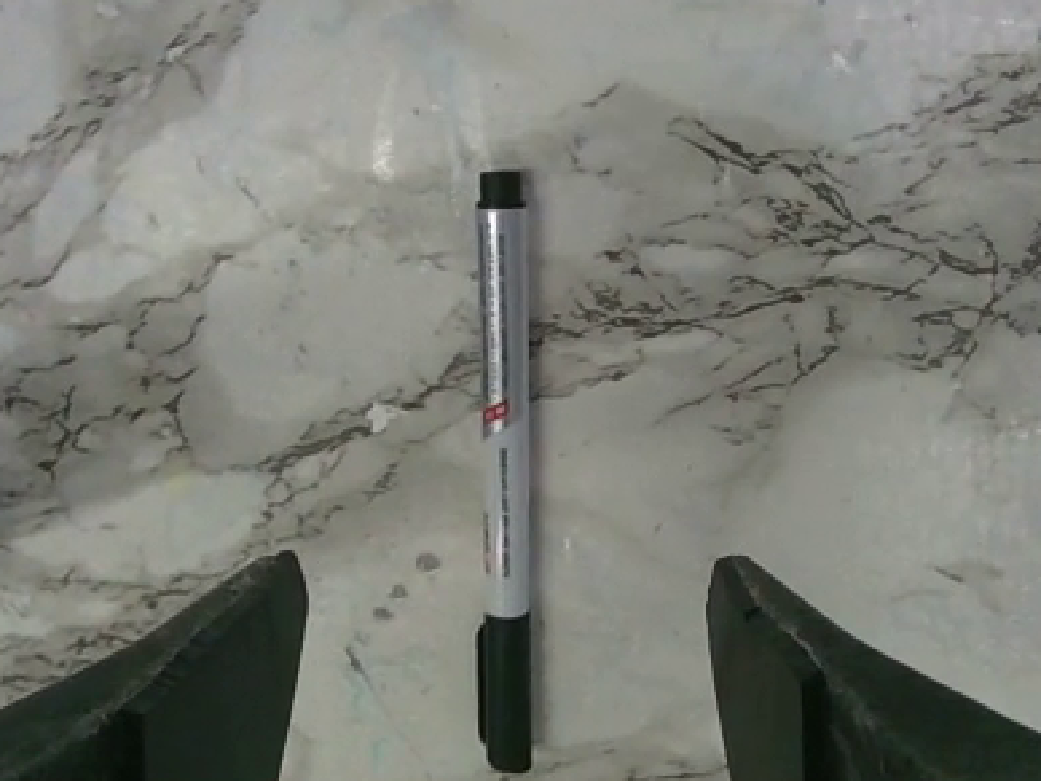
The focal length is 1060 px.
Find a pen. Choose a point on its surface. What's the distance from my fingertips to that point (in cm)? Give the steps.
Where the fingertips would meet: pixel (500, 580), depth ≈ 14.9 cm
Pen: pixel (500, 218), depth ≈ 21.8 cm
Ahead = object depth − fingertip depth = 21.8 − 14.9 = 6.9 cm
Right of the fingertips ≈ -0.3 cm
Down from the fingertips ≈ -6.6 cm
Distance = √(ahead² + right² + down²) = √(6.9² + (-0.3)² + (-6.6)²) = 9.6 cm
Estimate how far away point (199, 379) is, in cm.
25.4
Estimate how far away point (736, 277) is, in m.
0.222
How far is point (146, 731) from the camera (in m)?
0.091
